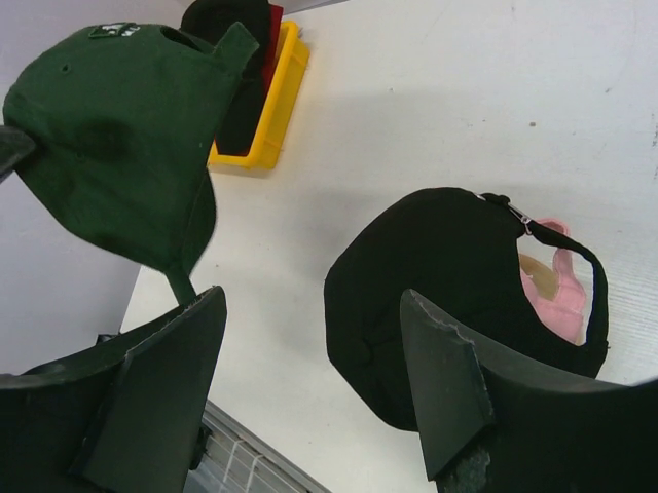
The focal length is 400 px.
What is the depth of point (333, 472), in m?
0.495
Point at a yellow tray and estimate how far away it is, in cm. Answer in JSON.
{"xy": [293, 53], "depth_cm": 65.0}
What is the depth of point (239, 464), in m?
0.586
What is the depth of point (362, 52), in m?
0.623
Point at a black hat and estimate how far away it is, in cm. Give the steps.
Location: (444, 243)
Endpoints: (327, 337), (595, 257)
Apparent span = sqrt((595 - 327)^2 + (337 - 257)^2) = 280 px
Physical span: about 17.2 cm
Distance = focal length * physical span / apparent span = 400 * 17.2 / 280 = 24.6 cm
